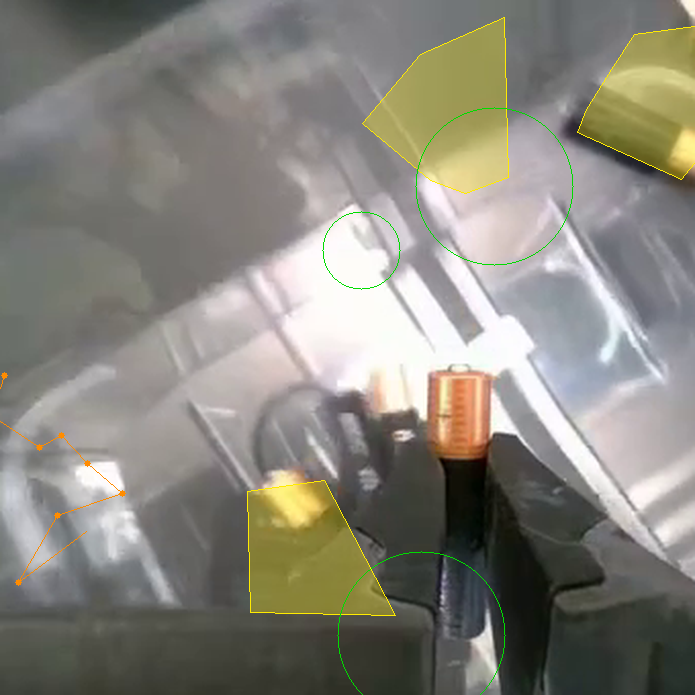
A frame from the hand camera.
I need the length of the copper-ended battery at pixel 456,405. Around 1.4 centimetres.
